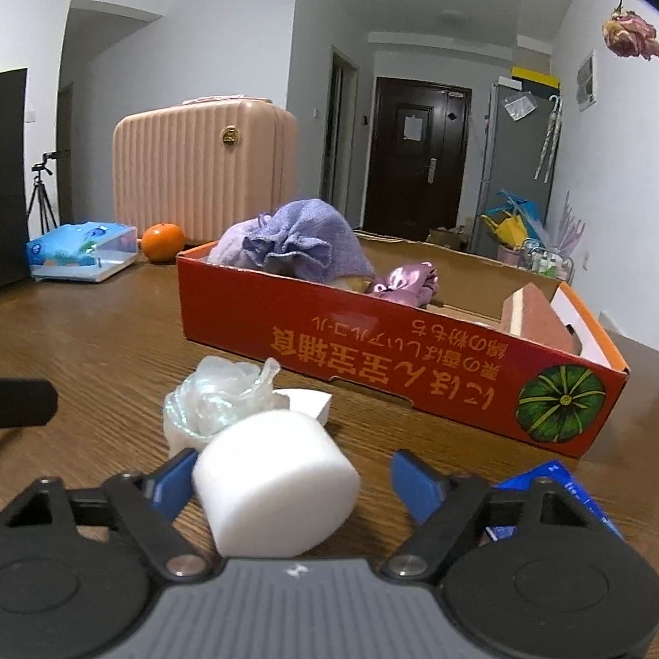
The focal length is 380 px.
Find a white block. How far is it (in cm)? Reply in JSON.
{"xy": [276, 486], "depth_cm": 11.3}
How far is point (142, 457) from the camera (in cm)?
18.9
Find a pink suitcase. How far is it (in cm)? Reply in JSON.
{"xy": [203, 166], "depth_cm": 47.6}
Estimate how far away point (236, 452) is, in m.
0.122
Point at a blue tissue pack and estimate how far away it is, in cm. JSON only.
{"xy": [90, 250], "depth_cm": 39.8}
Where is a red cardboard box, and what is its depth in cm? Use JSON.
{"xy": [445, 358], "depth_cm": 21.4}
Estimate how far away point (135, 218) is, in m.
0.565
